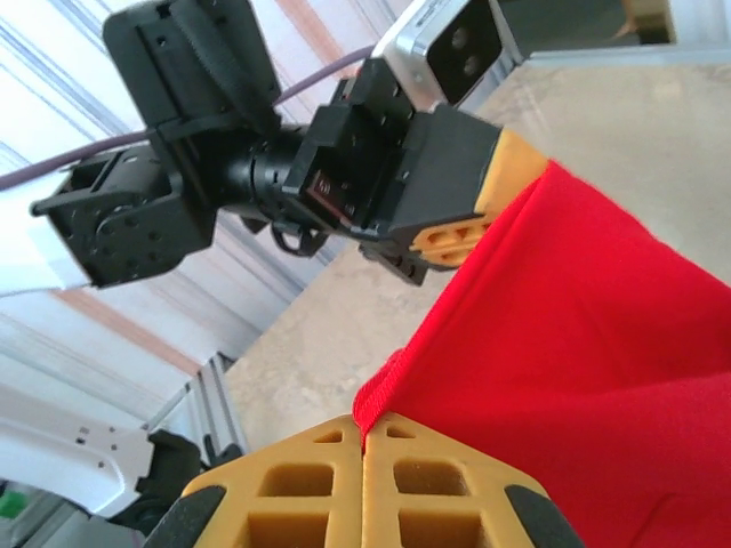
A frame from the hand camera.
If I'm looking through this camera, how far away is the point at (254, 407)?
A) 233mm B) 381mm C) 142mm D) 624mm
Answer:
D) 624mm
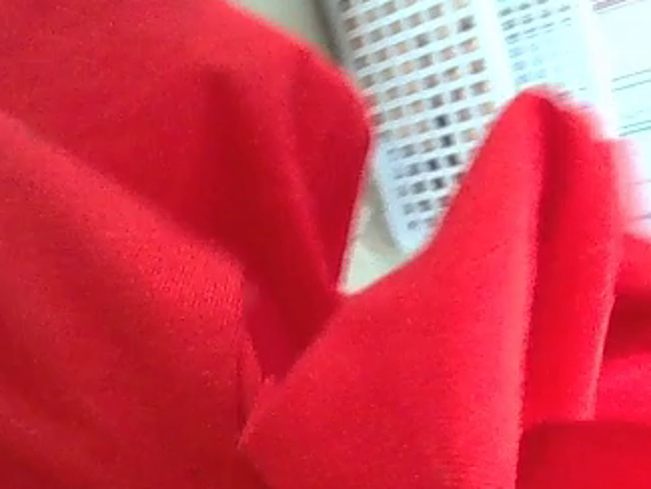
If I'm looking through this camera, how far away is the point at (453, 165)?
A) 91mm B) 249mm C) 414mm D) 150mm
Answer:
C) 414mm
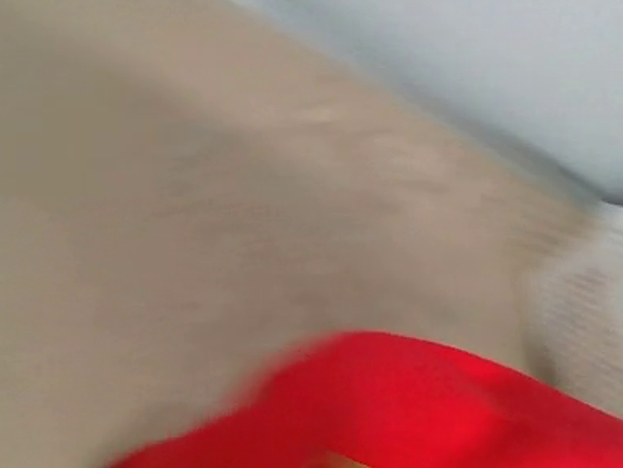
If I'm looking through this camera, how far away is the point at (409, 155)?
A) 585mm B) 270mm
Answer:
A) 585mm
